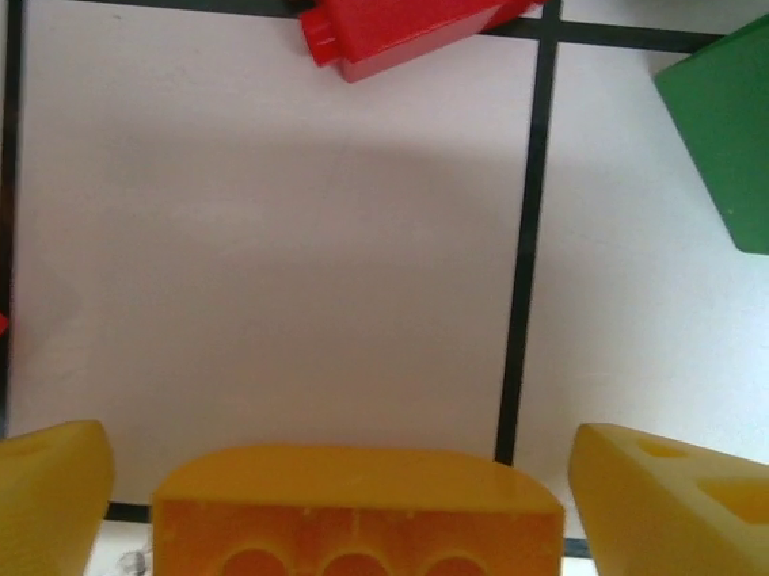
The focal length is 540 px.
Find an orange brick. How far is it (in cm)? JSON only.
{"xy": [356, 522], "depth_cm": 8.1}
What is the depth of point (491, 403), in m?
0.10
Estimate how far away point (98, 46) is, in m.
0.10
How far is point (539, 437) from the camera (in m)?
0.10
